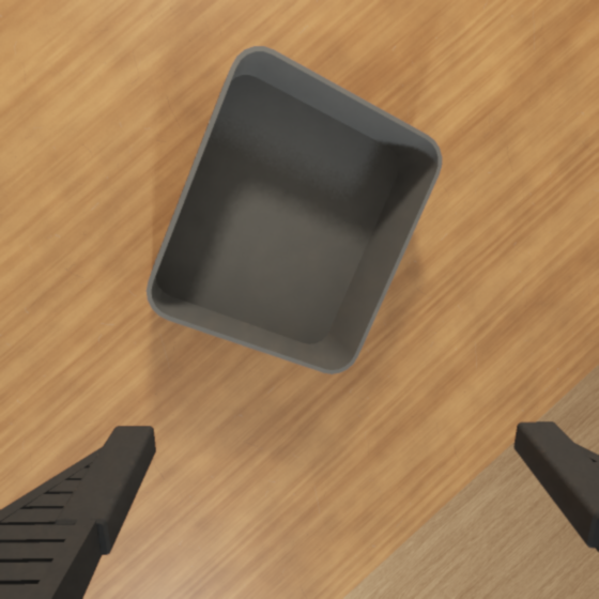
When point (461, 542) and the bin seen at (292, 215) are compared by distance to the camera, the closer is the bin seen at (292, 215).
When point (195, 65) and point (496, 528) are compared by distance to the camera, the closer is point (195, 65).
When point (180, 88) and point (311, 325) are compared by distance to the camera, the closer is point (180, 88).
